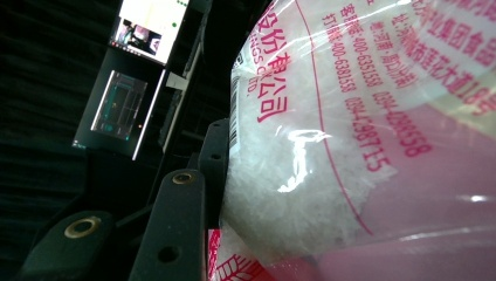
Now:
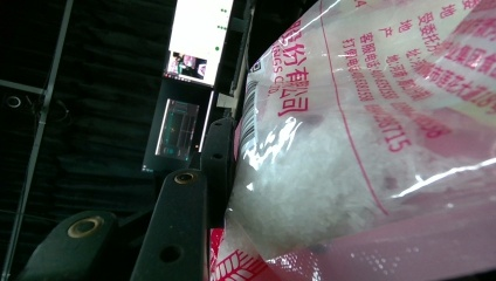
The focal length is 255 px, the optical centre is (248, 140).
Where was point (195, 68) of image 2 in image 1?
[148, 42]
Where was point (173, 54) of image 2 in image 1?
[124, 22]
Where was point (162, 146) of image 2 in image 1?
[99, 122]
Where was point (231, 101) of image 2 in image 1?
[182, 82]
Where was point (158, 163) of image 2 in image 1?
[93, 139]
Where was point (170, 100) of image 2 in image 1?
[114, 72]
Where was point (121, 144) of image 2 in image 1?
[50, 114]
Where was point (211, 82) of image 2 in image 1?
[163, 60]
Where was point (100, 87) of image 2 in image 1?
[28, 43]
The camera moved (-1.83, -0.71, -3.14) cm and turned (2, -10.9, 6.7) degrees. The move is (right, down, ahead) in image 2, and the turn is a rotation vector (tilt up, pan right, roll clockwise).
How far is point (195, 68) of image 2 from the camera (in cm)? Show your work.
Match in image 1: (148, 42)
Lens distortion: small
Corrected for the turn = (148, 42) rotated by (-2, 10.9, -6.7) degrees = (192, 66)
Shift in x = 192 - 195 = -3 px, too small to triangulate
Estimated depth ≈ 159.9 cm
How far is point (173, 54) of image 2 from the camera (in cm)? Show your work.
Match in image 1: (124, 22)
Lens distortion: small
Corrected for the turn = (124, 22) rotated by (-2, 10.9, -6.7) degrees = (170, 52)
Shift in x = 170 - 173 = -3 px, too small to triangulate
Estimated depth ≈ 159.1 cm
